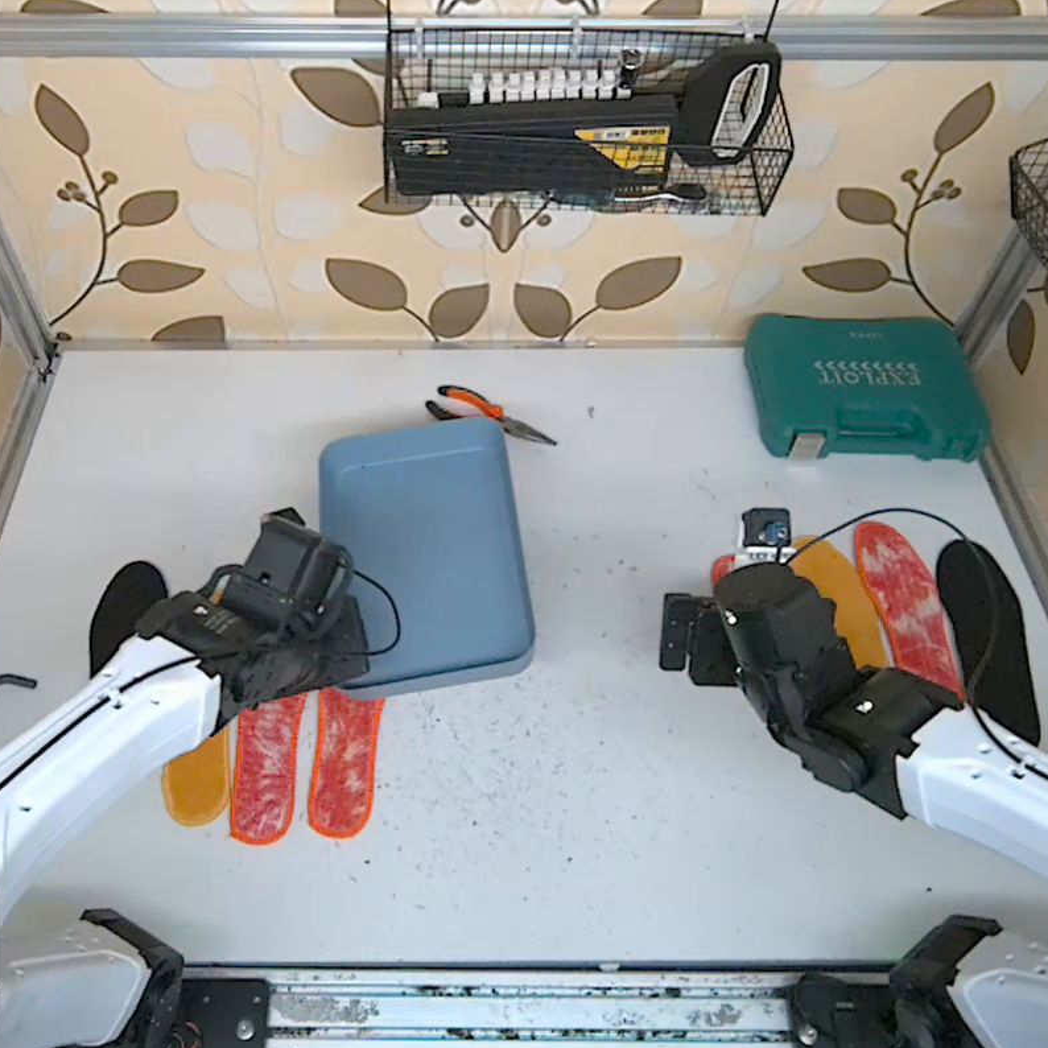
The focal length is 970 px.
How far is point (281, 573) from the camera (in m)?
0.663
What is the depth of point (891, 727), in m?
0.596
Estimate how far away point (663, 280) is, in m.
1.191
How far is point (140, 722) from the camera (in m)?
0.534
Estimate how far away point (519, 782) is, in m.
0.885
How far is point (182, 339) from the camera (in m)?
1.257
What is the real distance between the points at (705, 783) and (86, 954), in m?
0.541
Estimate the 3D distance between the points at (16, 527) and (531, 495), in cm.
57.0
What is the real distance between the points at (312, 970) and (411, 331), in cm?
73.5
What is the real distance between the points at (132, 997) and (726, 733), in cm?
55.0
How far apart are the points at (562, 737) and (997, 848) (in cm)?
42.0
